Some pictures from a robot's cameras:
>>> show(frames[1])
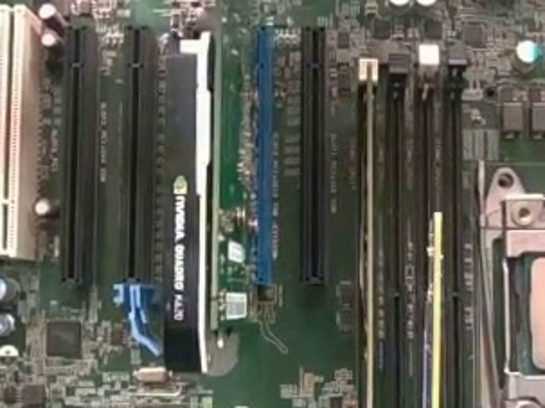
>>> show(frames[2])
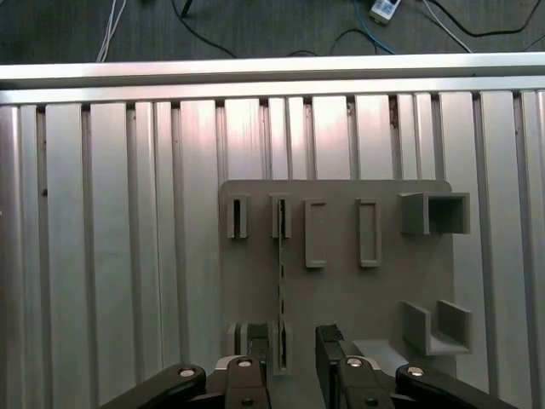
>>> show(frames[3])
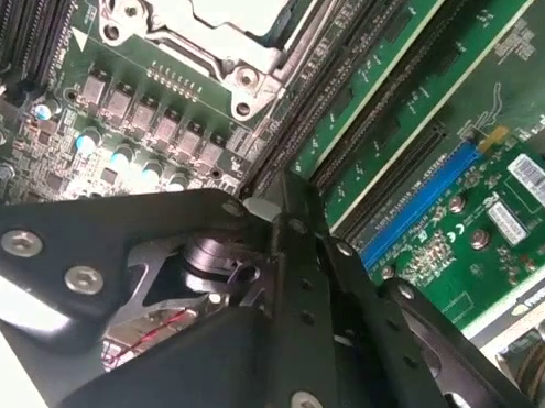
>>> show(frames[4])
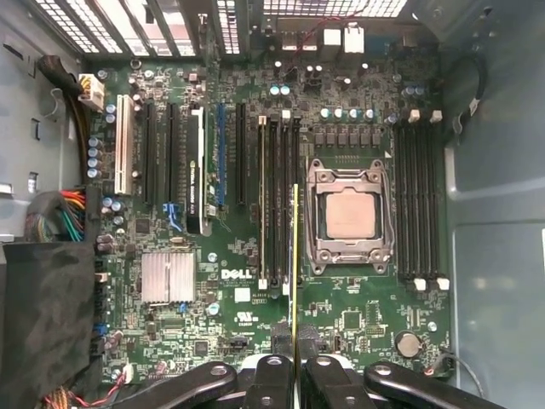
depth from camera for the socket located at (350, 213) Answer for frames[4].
29.7 cm
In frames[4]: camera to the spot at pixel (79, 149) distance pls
29.3 cm
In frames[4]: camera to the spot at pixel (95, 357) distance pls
27.7 cm
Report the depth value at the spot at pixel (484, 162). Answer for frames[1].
24.8 cm
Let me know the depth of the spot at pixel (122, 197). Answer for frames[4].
29.7 cm
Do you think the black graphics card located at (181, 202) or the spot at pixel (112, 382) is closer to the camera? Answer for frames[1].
the black graphics card located at (181, 202)
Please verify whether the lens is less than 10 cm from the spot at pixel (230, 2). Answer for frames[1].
no
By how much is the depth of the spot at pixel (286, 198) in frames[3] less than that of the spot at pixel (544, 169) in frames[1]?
10.0 cm
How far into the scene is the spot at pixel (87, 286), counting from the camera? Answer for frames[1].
25.9 cm
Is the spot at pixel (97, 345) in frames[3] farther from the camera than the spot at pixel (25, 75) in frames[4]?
no
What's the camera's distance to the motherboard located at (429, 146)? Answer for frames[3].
17.6 cm
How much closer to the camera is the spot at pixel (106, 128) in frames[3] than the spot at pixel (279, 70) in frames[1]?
8.1 cm
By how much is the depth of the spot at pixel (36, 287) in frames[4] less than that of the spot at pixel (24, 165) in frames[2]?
9.7 cm
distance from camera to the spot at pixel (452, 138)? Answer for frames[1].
24.7 cm
